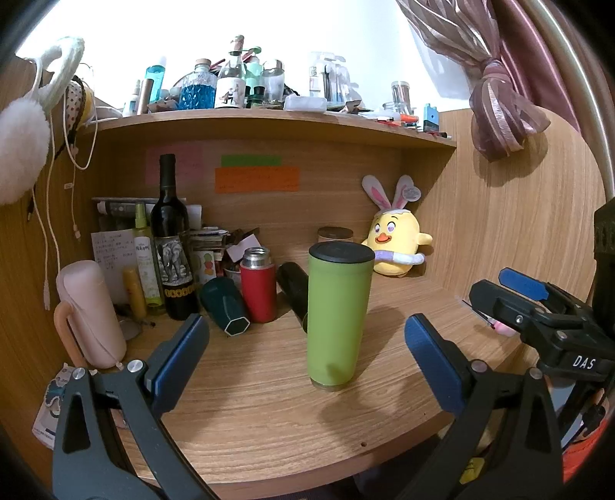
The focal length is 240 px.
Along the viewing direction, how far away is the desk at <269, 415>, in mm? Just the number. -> 218
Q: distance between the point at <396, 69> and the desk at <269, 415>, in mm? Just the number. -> 915
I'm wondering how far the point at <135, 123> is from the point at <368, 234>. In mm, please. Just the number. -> 608
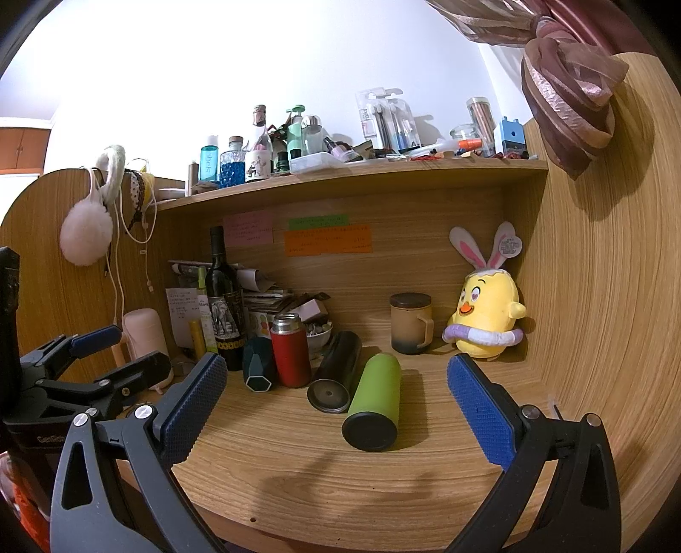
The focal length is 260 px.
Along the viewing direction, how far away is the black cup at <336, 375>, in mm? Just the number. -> 369
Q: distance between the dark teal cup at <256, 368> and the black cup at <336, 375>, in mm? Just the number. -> 143
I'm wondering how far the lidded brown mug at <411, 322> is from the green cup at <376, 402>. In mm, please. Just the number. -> 249
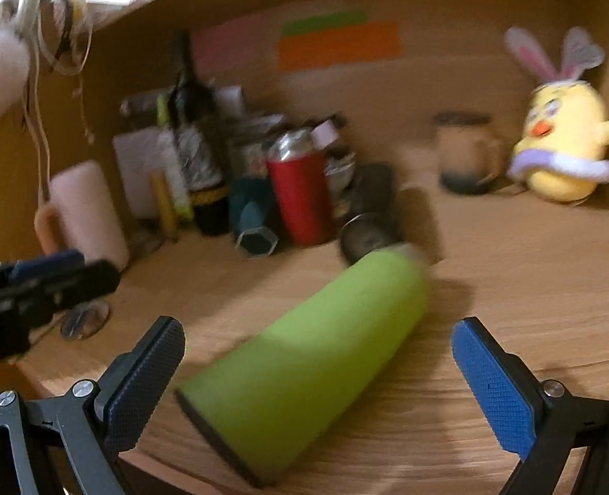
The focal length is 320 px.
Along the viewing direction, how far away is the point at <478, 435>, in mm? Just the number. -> 135
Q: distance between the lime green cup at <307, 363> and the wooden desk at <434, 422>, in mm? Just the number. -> 87
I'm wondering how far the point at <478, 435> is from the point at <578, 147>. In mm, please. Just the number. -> 363
